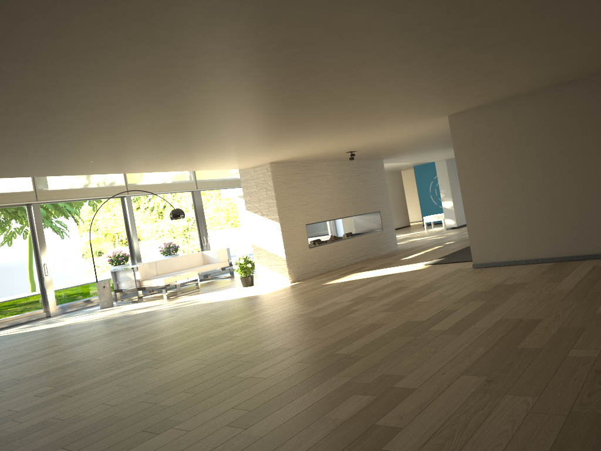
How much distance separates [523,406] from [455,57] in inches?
100

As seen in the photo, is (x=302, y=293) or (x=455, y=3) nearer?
(x=455, y=3)

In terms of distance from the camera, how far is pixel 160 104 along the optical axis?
3.74 m

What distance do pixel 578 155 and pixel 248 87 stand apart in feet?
13.1

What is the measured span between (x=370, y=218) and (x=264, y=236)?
10.6 ft

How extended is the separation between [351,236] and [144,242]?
4386 millimetres

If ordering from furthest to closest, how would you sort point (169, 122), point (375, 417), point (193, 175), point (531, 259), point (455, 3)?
1. point (193, 175)
2. point (531, 259)
3. point (169, 122)
4. point (455, 3)
5. point (375, 417)

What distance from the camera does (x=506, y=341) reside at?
3258 mm

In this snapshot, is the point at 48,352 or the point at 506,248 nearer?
the point at 48,352

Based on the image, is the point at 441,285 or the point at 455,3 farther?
the point at 441,285

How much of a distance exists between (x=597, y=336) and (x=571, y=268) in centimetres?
261

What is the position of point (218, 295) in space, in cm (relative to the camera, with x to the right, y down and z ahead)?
(-133, 123, 841)

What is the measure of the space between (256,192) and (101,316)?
3.13m

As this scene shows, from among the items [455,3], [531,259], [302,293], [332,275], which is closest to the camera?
[455,3]

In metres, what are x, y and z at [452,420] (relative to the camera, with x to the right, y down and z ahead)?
(0.66, 0.87, 2.25)

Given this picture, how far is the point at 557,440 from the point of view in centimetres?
193

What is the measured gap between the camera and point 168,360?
4326mm

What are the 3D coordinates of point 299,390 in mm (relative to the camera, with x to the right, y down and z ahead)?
(-5, 989, 3003)

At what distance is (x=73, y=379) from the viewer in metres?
4.25

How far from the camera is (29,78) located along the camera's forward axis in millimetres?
2771

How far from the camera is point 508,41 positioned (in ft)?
12.0

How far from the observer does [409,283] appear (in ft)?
20.5

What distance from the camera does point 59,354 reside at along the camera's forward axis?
549 centimetres
